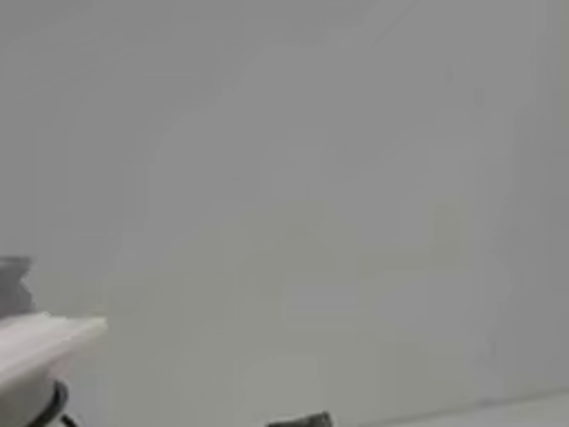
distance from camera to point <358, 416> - 639 mm
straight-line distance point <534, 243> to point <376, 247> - 134 mm
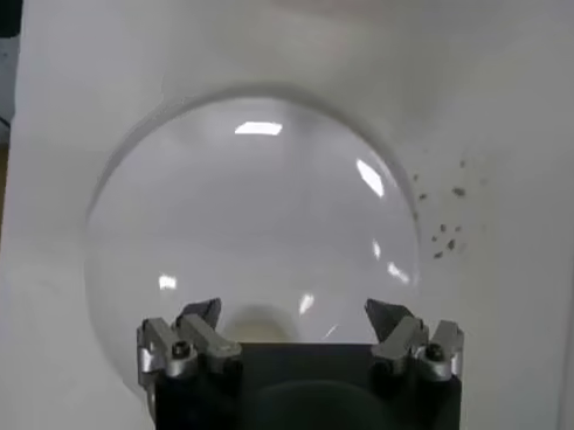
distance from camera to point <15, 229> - 344 mm
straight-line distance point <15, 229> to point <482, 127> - 464 mm
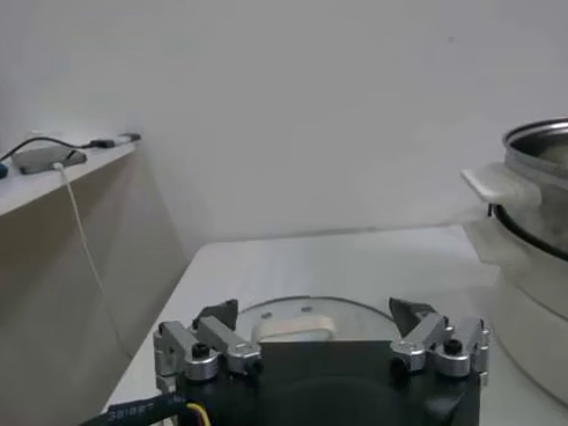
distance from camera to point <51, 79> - 695 mm
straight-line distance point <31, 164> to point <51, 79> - 254 mm
